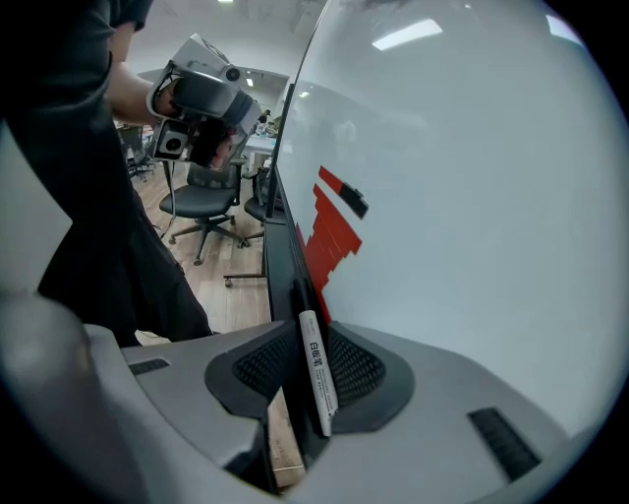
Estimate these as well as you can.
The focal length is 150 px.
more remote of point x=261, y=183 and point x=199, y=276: point x=261, y=183
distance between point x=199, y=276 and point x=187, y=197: 23.3 inches
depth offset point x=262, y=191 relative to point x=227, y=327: 12.3 inches
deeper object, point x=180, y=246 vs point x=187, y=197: point x=180, y=246
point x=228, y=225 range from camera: 49.0 inches
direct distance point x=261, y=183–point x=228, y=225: 19.4 inches
